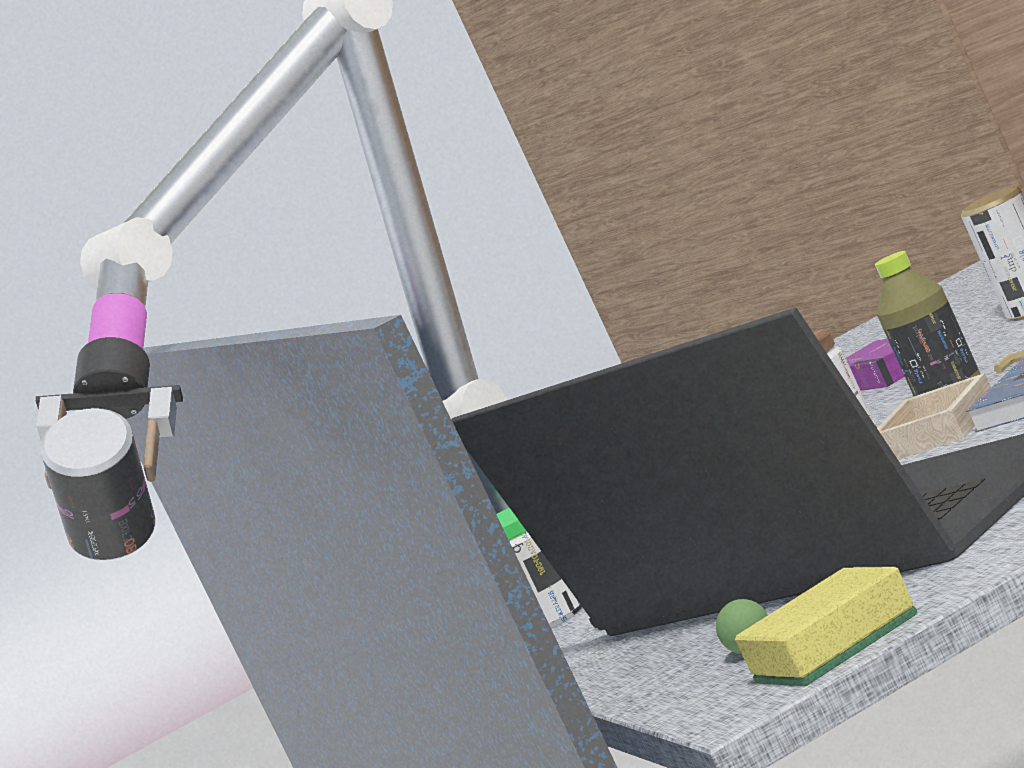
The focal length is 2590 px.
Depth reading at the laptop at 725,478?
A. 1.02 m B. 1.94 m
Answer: B
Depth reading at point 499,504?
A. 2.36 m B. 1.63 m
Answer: A
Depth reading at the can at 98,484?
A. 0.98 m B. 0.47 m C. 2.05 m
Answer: C
